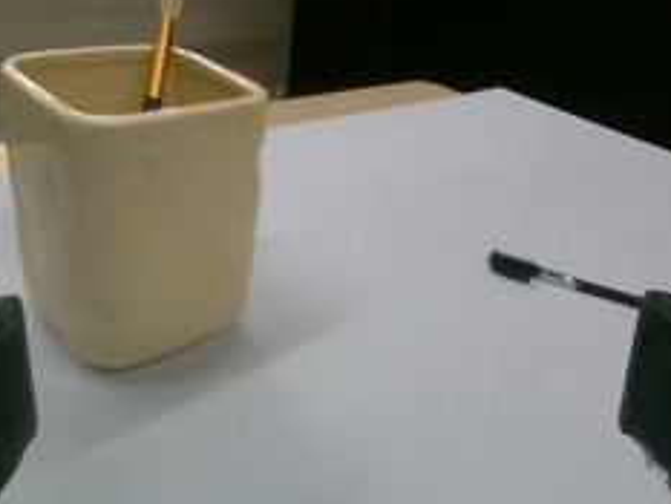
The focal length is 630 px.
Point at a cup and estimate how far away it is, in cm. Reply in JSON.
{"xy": [133, 203], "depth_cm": 21.2}
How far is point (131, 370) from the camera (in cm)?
26.2
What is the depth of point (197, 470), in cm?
22.3
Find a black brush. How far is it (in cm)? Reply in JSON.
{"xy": [554, 277], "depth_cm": 35.7}
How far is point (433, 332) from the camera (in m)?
0.305
